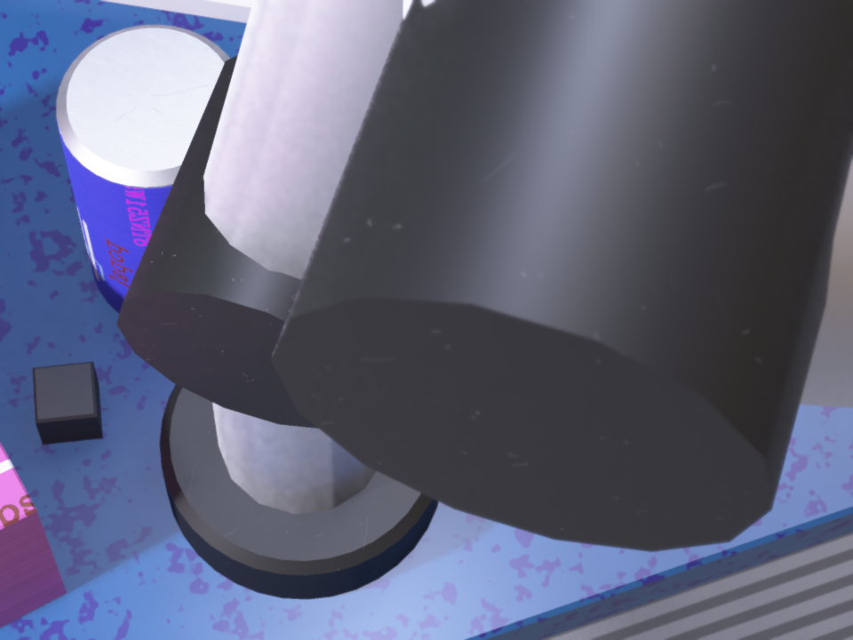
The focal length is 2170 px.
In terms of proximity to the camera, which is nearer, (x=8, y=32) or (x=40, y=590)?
(x=40, y=590)

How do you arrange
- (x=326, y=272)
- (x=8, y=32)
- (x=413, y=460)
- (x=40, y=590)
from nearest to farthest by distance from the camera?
(x=326, y=272), (x=413, y=460), (x=40, y=590), (x=8, y=32)

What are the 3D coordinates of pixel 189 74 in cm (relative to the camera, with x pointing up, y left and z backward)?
(8.6, 8.3, -75.8)

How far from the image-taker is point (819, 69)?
1.089 ft

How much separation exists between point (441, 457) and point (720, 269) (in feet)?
0.21

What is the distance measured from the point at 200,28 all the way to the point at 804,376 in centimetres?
60.8

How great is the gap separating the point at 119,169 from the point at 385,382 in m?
0.42

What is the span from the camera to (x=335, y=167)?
54.6 centimetres

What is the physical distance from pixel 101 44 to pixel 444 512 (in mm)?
215

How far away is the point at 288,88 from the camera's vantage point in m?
0.53

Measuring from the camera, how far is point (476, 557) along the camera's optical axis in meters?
0.81

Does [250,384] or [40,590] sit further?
[40,590]

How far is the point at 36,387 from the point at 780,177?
53.1cm

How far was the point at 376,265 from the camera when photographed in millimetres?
310

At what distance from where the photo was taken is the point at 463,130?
31.8 cm

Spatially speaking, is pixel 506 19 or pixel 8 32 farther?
pixel 8 32

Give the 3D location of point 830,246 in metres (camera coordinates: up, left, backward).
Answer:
(0.011, -0.063, -0.338)

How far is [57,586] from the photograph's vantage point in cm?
79.0

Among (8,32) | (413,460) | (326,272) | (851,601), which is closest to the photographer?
(326,272)

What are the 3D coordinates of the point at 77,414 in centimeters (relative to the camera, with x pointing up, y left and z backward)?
(-3.5, 13.0, -80.8)

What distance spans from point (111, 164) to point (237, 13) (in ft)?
0.60

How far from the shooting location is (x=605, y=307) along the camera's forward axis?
0.984ft

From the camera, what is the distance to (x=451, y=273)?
0.998 feet
